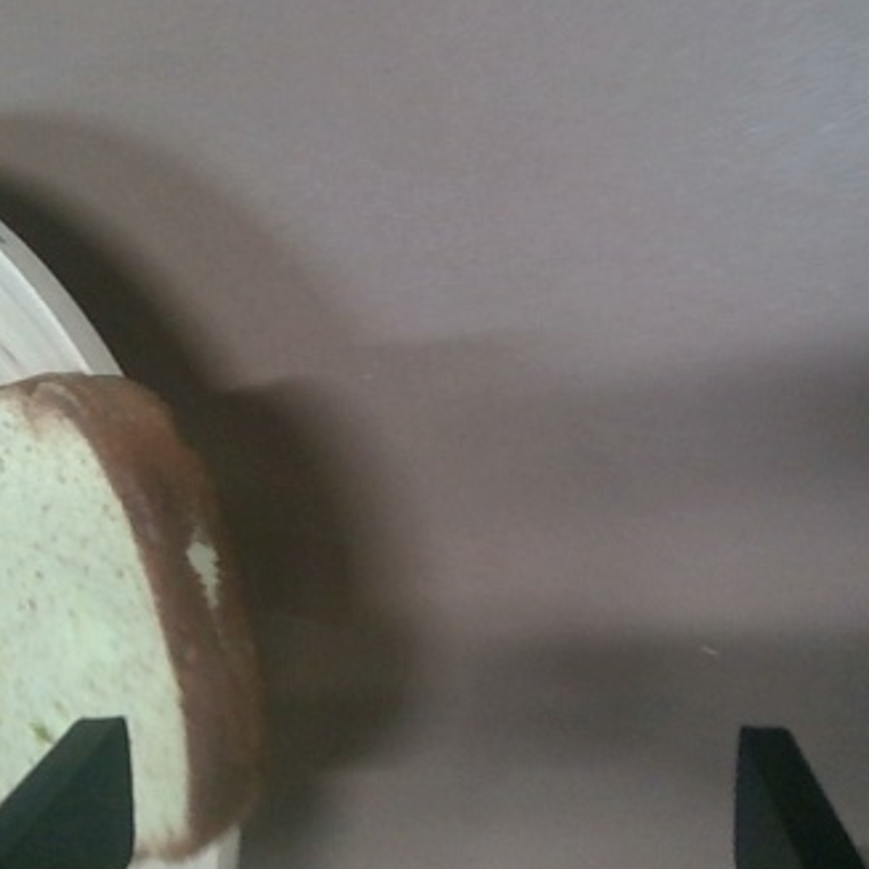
Seen through the front of a slide of this image, which side holds the brown crust, right or left?
Options: left | right
Answer: left
Which side of the brown crust do I put my fingers on to slide it closer to the gripper, left or right, in the camera view?
Options: left | right
Answer: left
